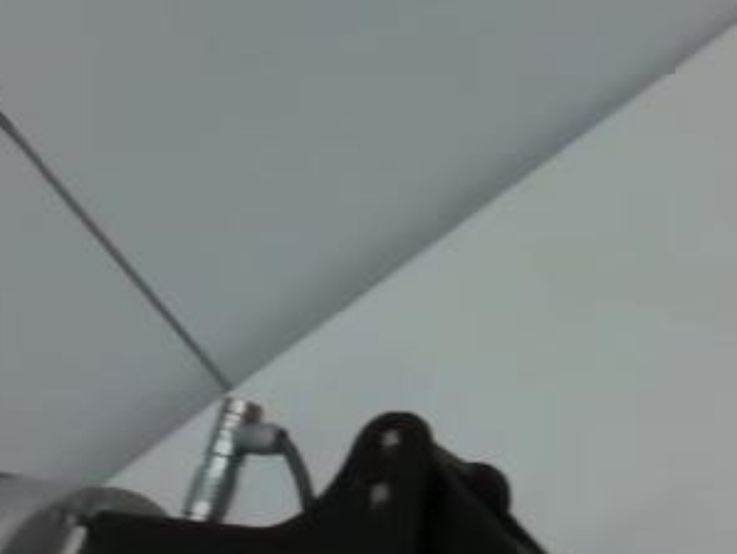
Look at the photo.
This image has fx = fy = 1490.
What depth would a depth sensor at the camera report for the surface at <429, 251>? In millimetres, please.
approximately 736 mm

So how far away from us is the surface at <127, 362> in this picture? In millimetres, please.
approximately 750 mm

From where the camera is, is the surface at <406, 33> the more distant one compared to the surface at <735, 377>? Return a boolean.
true

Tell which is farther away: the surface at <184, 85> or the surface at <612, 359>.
the surface at <184, 85>

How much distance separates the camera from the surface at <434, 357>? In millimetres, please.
approximately 667 mm

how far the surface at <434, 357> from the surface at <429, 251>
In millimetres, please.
approximately 85 mm

